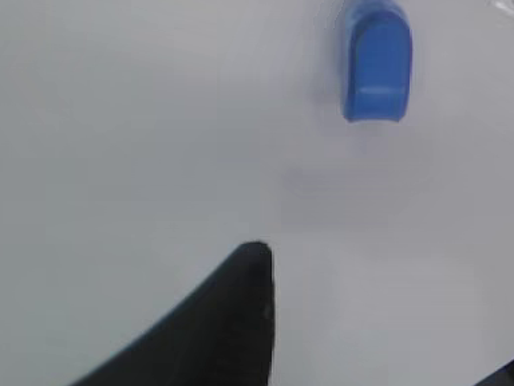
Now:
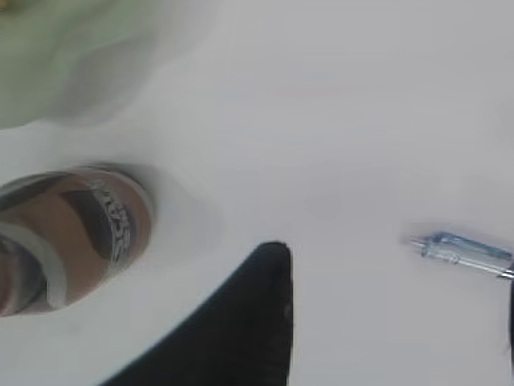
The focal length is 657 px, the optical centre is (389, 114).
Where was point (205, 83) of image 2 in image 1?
out of view
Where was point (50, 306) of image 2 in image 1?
out of view
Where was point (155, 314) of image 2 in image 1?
out of view
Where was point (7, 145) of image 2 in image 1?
out of view
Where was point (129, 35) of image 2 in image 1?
out of view
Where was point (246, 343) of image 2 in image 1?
on the gripper
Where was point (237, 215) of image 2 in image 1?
out of view
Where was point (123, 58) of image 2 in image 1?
out of view
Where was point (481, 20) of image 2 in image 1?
out of view
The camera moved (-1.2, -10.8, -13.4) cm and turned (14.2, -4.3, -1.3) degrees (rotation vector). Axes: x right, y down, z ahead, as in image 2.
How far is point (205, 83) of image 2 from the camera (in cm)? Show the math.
Same point in image 1: out of view, so can't triangulate
Depth by eye ≈ 35.0 cm
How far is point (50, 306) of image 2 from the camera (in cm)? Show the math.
Same point in image 1: out of view, so can't triangulate
Depth by eye ≈ 25.7 cm
